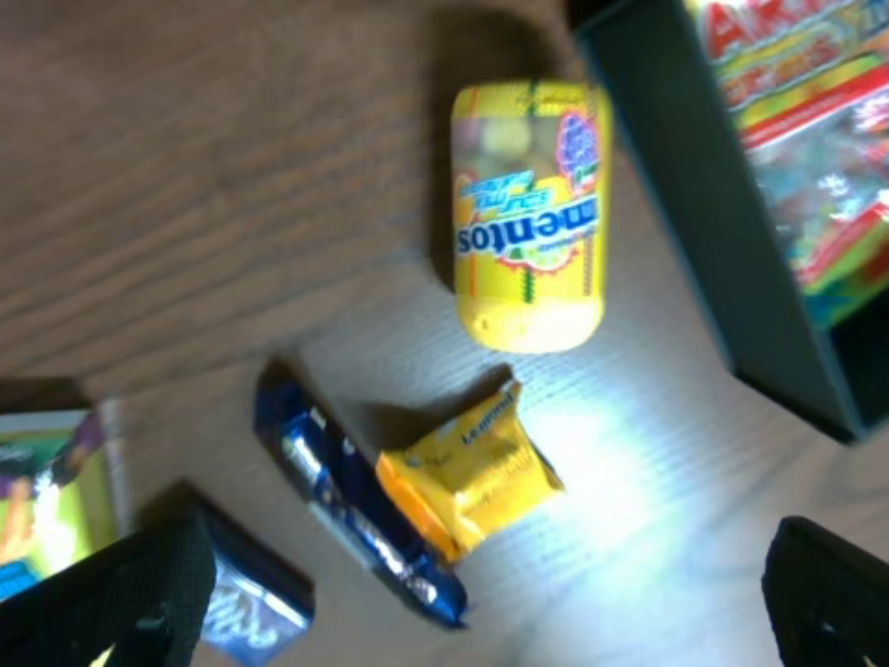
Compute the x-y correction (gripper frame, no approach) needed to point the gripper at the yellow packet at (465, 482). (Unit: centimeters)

Shift 0.7 centimeters left and 9.4 centimeters down.

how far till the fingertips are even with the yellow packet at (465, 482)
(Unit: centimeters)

The yellow packet at (465, 482): 12.7 centimeters.

